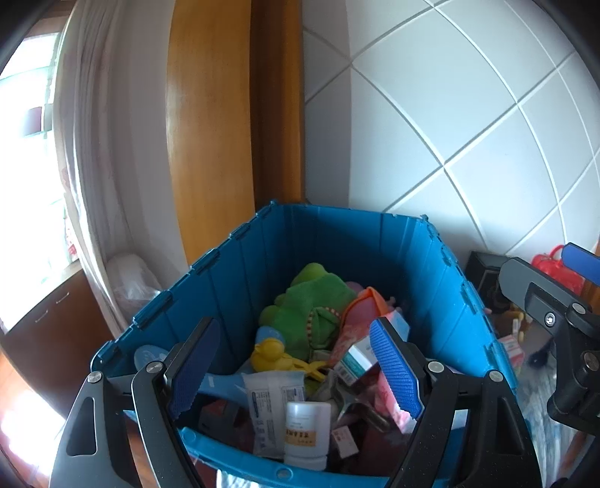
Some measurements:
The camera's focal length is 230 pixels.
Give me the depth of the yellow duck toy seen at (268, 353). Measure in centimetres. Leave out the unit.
28.5
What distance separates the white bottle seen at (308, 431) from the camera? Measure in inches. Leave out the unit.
6.9
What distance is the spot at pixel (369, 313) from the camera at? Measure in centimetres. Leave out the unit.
41.1
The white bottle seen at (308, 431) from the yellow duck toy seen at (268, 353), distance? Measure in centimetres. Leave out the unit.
12.6
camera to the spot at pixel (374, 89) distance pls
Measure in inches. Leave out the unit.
20.4
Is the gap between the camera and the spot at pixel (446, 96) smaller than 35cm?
Nope
